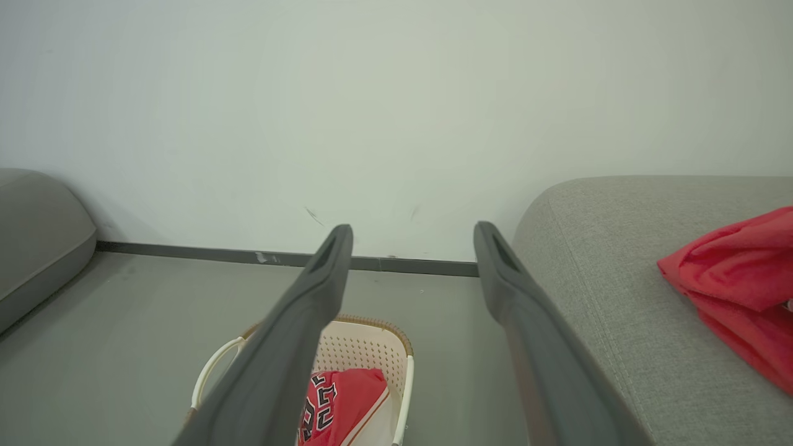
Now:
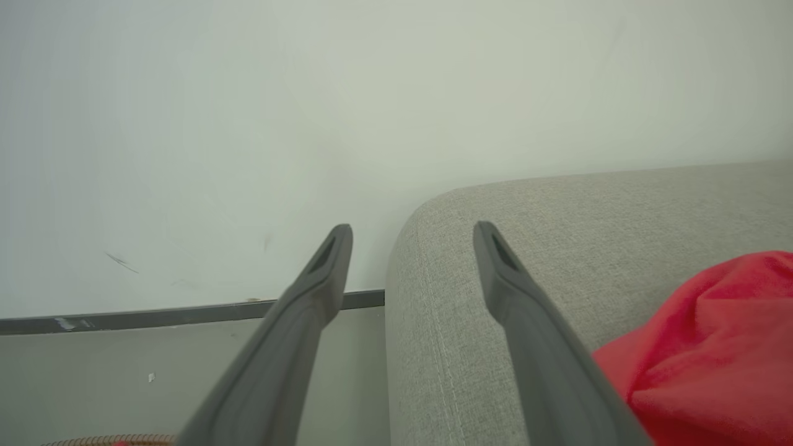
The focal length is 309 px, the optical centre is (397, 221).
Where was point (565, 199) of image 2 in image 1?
[670, 186]
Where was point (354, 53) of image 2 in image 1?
[512, 78]
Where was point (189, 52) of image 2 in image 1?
[401, 77]
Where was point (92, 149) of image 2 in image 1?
[322, 136]
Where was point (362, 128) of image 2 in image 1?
[506, 131]
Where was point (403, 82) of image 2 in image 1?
[544, 98]
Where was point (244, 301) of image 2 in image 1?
[386, 257]
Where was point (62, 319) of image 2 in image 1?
[259, 254]
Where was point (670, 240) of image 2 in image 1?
[745, 213]
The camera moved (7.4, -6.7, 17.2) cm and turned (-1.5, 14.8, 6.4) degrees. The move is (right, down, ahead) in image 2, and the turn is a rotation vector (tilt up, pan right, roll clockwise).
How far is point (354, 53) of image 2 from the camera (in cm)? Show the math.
Same point in image 1: (512, 78)
Lens distortion: small
Without the rotation = (512, 78) rotated by (1.5, -14.8, -6.4) degrees = (412, 69)
Parallax in x = 412 - 354 = 58 px
Pixels from centre = 412 - 397 = 15 px
Depth = (focal length × move right - pixels from centre × move ahead) / parallax = (309 × 7.4 - 15 × 17.2) / 58 = (2286.6 - 258) / 58 = 2028.6 / 58 = 35.0 cm
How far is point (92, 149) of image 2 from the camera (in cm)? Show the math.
Same point in image 1: (322, 136)
Lens distortion: too large to triangulate
Depth ≈ 38.4 cm
